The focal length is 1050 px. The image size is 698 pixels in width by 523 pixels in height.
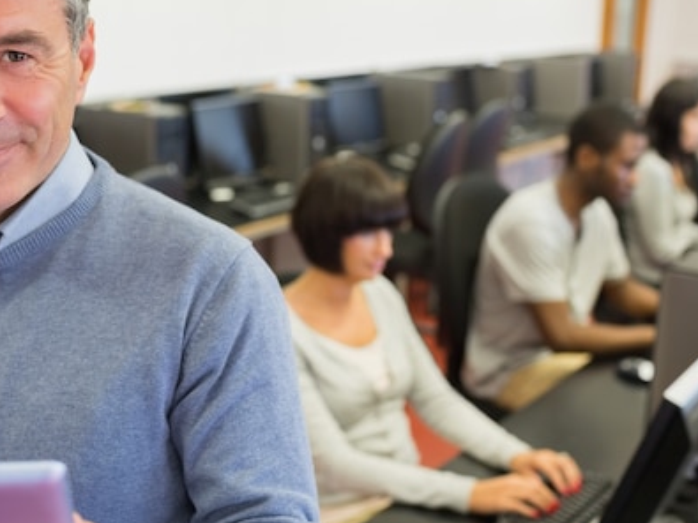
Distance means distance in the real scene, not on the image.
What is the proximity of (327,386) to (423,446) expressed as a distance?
4.38 feet

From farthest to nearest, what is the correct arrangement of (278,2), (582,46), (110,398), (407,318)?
1. (582,46)
2. (278,2)
3. (407,318)
4. (110,398)

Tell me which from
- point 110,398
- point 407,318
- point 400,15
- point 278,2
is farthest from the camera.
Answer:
point 400,15

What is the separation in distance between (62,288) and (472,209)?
6.29 ft

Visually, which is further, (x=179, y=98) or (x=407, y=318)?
(x=179, y=98)

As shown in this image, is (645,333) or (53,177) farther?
(645,333)

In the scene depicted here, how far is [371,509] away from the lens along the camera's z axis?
179cm

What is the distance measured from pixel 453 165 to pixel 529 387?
184 centimetres

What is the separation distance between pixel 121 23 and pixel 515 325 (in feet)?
7.38

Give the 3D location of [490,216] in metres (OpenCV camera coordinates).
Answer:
(0.38, -0.12, 2.82)

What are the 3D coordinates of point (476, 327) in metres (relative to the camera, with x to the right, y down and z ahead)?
(0.33, 0.17, 2.70)

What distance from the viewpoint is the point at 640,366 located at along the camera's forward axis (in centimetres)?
235

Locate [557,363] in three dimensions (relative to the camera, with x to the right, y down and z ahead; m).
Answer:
(0.52, 0.26, 2.66)

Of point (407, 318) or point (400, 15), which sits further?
point (400, 15)

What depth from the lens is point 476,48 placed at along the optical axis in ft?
21.7

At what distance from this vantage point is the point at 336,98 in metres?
4.92

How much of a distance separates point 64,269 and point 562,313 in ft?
6.00

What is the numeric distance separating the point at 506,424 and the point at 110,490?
1.28m

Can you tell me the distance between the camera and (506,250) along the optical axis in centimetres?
264

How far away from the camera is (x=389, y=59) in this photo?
5.79 metres

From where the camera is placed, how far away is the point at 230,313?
0.91 m

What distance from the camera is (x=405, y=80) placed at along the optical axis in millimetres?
5290

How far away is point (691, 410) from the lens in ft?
4.58
